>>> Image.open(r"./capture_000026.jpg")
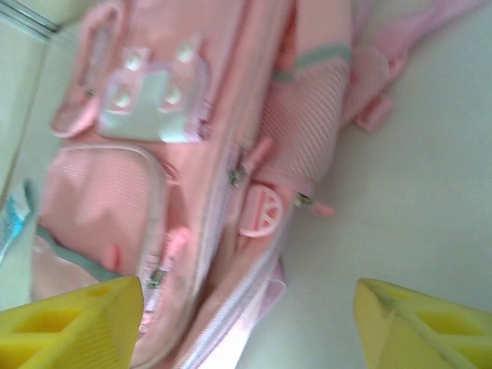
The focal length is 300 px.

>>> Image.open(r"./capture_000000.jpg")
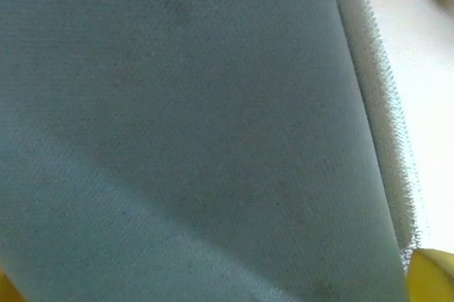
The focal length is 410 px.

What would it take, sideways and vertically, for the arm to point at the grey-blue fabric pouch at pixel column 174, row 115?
0.9 cm to the left, then 4.3 cm up
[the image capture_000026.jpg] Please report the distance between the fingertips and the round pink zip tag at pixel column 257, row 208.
10.1 cm
